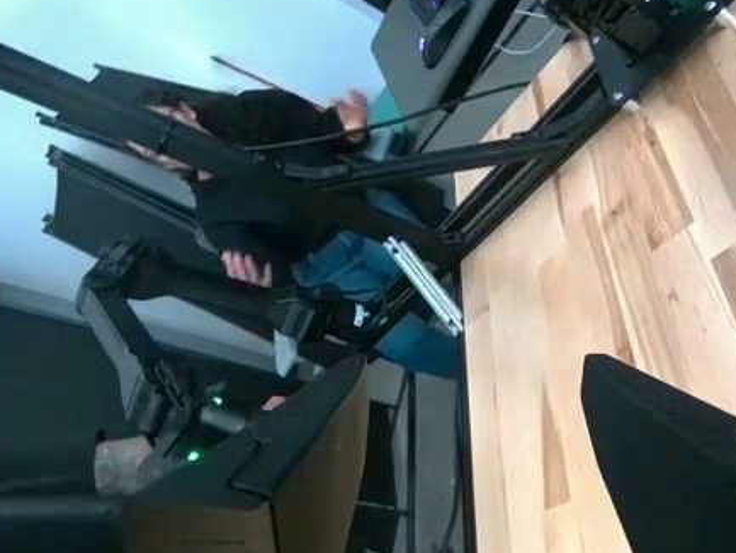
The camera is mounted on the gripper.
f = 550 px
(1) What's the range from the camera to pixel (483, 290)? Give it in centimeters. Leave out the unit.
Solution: 67.3
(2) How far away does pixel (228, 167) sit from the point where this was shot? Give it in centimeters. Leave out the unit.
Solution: 64.2
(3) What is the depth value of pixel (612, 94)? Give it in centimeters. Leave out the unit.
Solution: 52.5
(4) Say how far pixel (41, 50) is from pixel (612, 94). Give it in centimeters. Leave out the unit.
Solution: 367.0
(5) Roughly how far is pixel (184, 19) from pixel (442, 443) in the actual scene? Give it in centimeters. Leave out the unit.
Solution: 290.7
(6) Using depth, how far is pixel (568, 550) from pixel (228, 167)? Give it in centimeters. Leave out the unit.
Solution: 51.4
